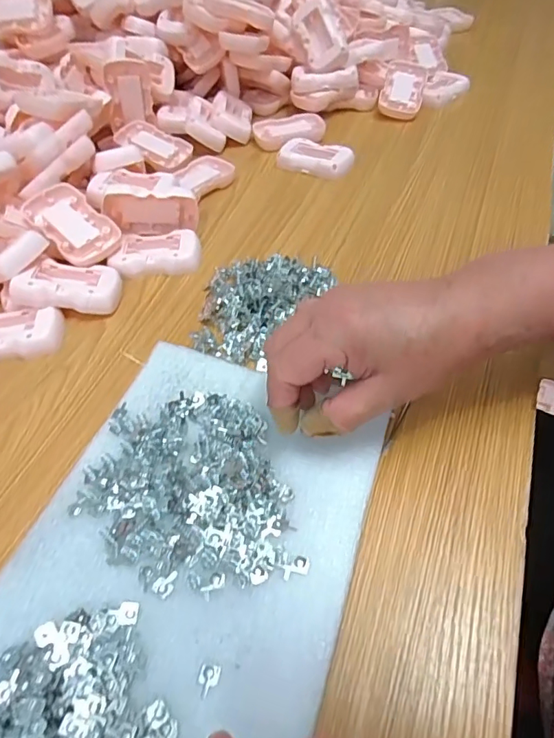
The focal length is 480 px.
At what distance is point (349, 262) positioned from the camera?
471mm

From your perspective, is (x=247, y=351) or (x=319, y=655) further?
(x=247, y=351)

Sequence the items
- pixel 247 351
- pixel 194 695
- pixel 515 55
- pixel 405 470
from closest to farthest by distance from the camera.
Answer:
pixel 194 695 < pixel 405 470 < pixel 247 351 < pixel 515 55

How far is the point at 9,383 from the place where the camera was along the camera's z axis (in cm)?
38.5

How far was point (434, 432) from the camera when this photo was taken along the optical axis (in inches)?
12.97

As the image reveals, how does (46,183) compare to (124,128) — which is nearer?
(46,183)

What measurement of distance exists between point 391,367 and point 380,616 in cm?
13.3

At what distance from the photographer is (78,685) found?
23.4cm

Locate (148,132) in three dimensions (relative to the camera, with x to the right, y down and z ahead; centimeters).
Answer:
(-16.2, -29.8, 61.0)

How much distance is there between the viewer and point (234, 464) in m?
0.30

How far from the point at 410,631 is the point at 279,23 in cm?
71.4

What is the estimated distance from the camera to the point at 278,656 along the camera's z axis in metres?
0.24

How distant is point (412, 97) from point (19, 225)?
20.81 inches

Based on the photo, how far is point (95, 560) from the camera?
277mm

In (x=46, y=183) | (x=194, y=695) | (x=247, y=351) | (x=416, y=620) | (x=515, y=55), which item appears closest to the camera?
(x=194, y=695)

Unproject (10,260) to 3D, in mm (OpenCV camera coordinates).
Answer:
(-225, -92, 409)

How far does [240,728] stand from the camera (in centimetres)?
22.1

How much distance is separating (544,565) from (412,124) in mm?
547

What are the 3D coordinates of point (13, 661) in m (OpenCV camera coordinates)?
(-0.133, 0.148, 0.244)

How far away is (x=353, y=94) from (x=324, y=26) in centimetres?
8.9

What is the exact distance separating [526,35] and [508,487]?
1327mm

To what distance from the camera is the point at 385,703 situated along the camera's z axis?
0.764 feet

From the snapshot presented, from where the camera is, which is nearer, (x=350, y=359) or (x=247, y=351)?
(x=350, y=359)
